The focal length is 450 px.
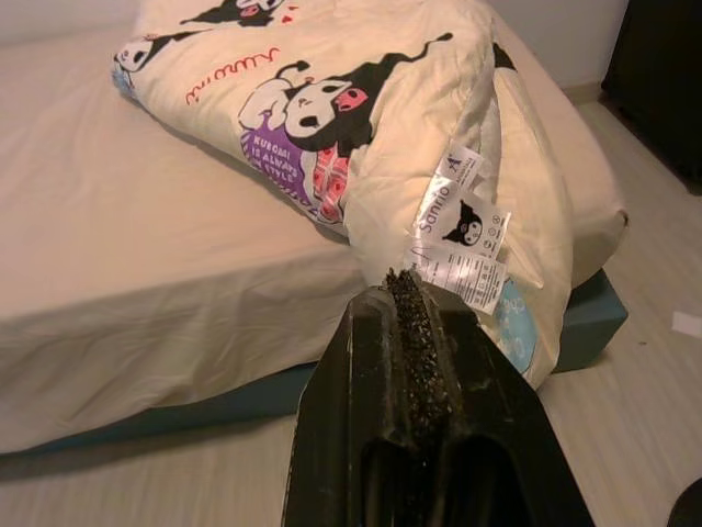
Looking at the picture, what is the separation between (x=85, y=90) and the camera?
0.90 meters

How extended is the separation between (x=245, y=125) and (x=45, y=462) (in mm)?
807

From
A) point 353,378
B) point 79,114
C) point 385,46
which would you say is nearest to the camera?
point 353,378

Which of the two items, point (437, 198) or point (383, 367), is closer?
point (383, 367)

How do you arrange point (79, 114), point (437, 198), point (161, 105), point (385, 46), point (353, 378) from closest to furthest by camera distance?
1. point (353, 378)
2. point (437, 198)
3. point (385, 46)
4. point (161, 105)
5. point (79, 114)

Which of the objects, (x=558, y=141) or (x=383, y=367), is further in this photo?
(x=558, y=141)

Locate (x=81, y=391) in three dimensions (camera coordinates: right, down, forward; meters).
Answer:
(-0.398, 0.193, 0.659)

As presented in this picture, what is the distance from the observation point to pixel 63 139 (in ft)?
2.67

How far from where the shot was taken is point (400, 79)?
0.47 m

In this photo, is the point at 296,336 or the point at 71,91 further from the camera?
the point at 71,91

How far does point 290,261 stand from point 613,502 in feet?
2.12

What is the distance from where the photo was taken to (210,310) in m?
0.57

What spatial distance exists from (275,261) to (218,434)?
1.621 feet

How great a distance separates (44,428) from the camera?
696 millimetres

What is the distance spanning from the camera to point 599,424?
79.4cm

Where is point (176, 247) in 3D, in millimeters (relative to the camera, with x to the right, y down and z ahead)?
(-227, -16, 578)

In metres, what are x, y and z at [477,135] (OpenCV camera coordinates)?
(0.124, -0.123, 0.444)

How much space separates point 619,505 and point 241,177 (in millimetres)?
771

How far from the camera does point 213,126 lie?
23.59 inches

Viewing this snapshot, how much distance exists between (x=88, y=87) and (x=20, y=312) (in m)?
0.55

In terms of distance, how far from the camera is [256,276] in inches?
21.58

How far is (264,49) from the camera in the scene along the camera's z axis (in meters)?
0.66

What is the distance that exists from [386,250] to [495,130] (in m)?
0.20
